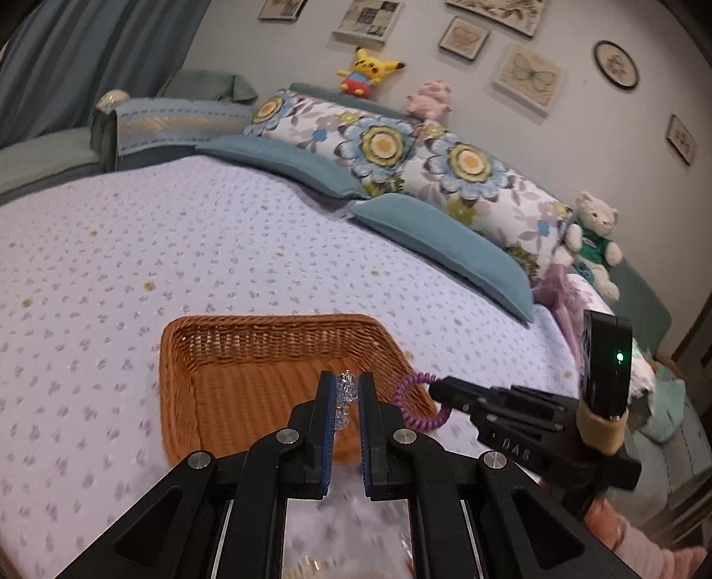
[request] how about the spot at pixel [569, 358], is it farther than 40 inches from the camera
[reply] No
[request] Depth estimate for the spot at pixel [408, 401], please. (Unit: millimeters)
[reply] 336
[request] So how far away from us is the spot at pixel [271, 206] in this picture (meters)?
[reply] 0.754
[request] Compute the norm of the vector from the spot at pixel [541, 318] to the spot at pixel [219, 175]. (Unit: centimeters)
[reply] 111.5
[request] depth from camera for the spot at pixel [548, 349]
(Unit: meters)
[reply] 0.655
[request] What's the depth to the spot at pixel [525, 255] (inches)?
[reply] 35.1
